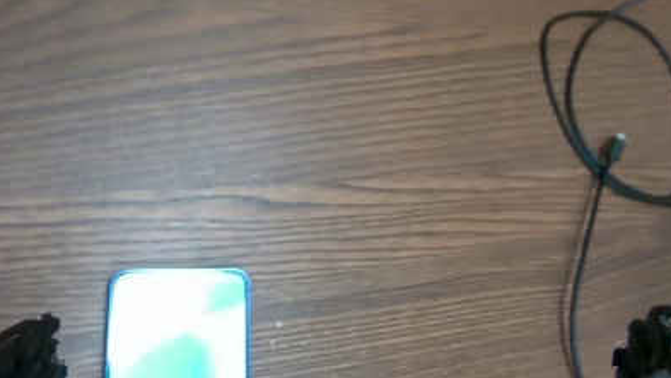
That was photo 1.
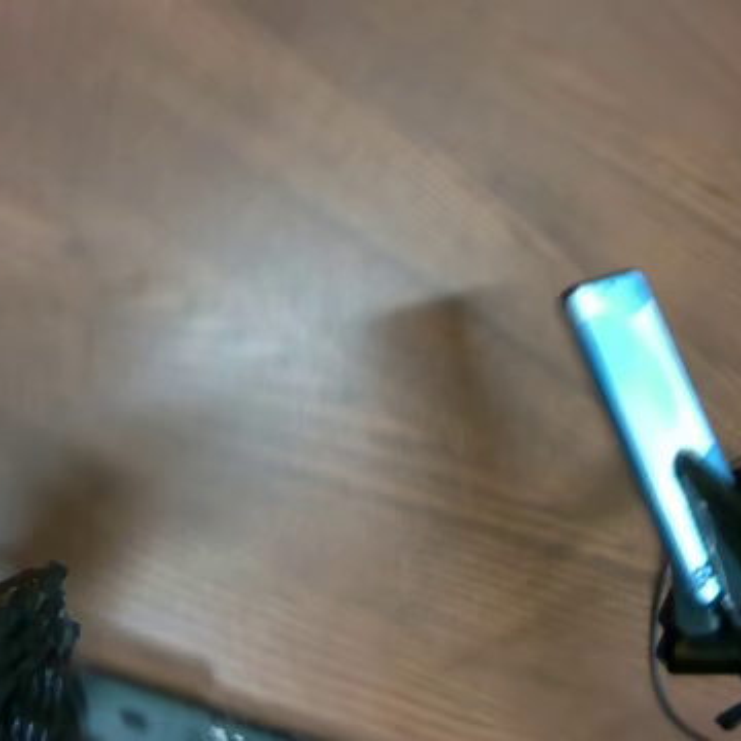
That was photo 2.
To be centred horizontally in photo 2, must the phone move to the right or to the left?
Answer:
left
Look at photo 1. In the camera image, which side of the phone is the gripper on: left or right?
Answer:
right
